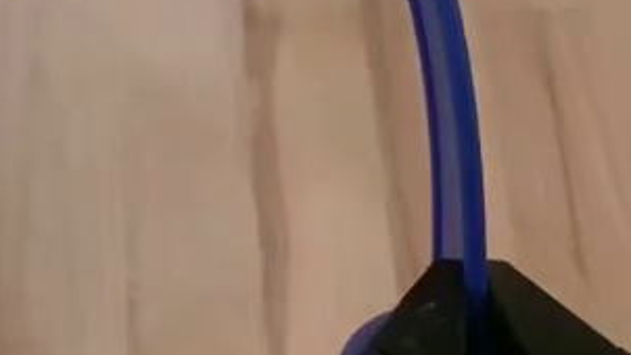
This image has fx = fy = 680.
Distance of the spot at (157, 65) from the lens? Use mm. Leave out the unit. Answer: 272
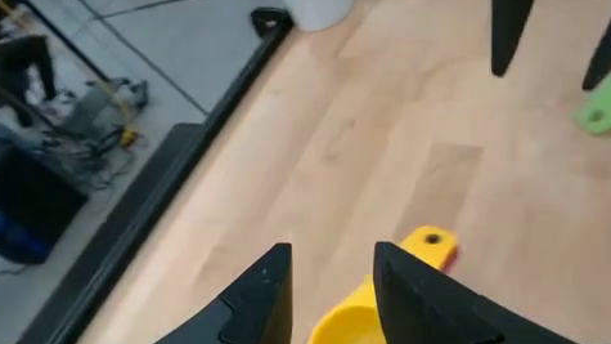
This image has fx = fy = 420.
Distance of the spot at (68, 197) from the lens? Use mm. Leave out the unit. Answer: 2387
